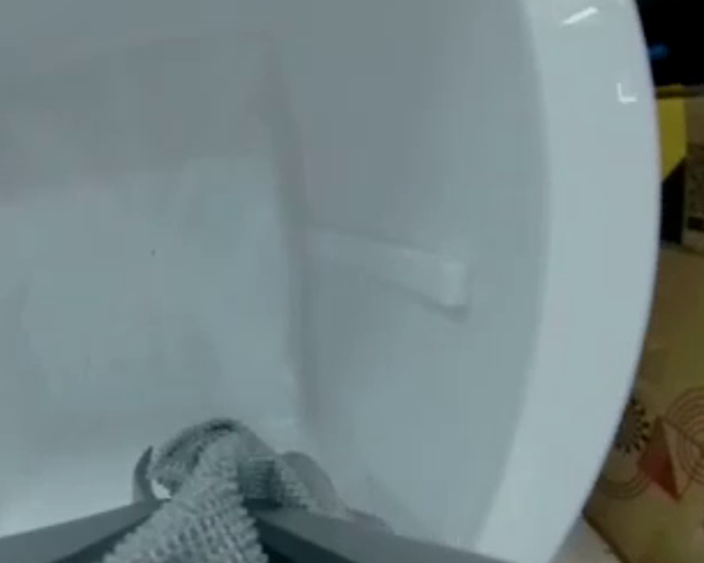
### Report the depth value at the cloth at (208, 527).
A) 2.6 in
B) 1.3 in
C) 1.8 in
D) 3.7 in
A

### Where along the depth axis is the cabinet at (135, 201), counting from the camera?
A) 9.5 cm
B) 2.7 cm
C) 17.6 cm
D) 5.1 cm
C

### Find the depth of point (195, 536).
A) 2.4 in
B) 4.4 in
A

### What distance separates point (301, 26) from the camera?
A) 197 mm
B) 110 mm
A

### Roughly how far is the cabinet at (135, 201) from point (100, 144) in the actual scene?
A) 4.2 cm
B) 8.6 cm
A

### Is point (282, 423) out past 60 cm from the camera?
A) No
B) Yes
A

